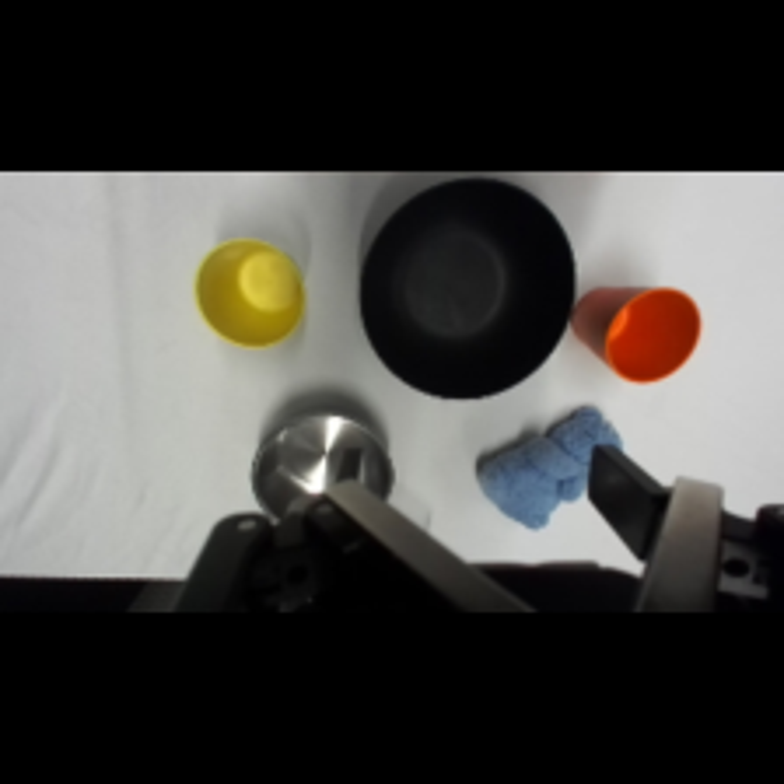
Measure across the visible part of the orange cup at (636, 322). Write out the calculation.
Physical span ≈ 8.1 cm
Edges: (633, 379), (639, 292)
Span in pixels = √((639 − 633)² + (379 − 292)²) = 87 px
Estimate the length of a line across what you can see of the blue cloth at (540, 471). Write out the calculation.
Physical span ≈ 13.5 cm
Edges: (502, 506), (601, 417)
Span in pixels = √((601 − 502)² + (506 − 417)²) = 133 px
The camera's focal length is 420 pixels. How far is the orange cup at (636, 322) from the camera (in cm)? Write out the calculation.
Distance = focal length × physical span ÷ span in pixels = 420 × 8.1 ÷ 87 = 39.1 cm
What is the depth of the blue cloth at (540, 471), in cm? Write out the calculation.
Distance = focal length × physical span ÷ span in pixels = 420 × 13.5 ÷ 133 = 42.6 cm
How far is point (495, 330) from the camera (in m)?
0.40
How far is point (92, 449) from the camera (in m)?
0.42
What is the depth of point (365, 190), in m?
0.36
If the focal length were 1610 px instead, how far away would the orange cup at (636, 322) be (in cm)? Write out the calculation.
Distance = focal length × physical span ÷ span in pixels = 1610 × 8.1 ÷ 87 = 149.9 cm
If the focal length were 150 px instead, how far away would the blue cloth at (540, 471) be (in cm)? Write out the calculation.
Distance = focal length × physical span ÷ span in pixels = 150 × 13.5 ÷ 133 = 15.2 cm
